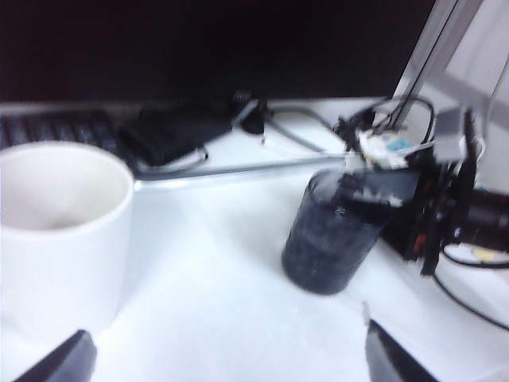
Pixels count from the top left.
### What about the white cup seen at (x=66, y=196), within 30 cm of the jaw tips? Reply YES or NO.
YES

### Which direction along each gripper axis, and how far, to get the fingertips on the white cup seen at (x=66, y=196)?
left by 12.8 cm, down by 4.6 cm, forward by 15.3 cm

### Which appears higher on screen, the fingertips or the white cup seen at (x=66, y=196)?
the white cup seen at (x=66, y=196)

